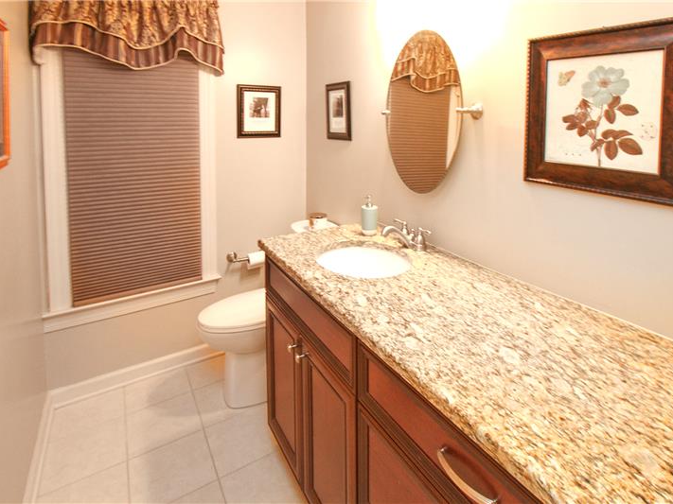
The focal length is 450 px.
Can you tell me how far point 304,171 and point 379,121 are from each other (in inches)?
36.0

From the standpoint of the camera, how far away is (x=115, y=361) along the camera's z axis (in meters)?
2.60

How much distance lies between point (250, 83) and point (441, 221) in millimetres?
1523

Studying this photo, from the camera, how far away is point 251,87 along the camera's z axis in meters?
2.64

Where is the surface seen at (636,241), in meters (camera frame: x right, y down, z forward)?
(0.77, -0.03, 1.14)

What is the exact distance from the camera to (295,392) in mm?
1668

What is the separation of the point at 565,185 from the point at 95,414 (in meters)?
2.45

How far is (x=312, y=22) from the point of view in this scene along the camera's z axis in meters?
2.66

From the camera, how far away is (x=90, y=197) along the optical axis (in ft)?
7.62

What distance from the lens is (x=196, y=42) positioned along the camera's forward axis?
2368mm

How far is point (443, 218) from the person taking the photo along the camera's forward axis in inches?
70.8

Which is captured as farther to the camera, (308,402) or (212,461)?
(212,461)

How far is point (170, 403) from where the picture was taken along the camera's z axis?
248 centimetres

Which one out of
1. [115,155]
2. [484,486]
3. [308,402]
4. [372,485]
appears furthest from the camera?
[115,155]

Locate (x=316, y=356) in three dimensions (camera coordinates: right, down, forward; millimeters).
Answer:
(-63, 335, 1456)

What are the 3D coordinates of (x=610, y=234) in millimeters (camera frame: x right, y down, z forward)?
(735, -48, 1198)

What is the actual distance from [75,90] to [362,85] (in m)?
1.38

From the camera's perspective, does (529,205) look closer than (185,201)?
Yes

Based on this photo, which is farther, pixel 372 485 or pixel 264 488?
pixel 264 488

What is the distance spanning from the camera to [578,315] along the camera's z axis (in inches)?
48.4

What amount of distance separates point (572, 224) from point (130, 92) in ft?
7.02

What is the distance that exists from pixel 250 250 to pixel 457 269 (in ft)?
5.31

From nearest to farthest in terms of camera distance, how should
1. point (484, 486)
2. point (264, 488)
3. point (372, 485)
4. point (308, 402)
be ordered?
point (484, 486) → point (372, 485) → point (308, 402) → point (264, 488)
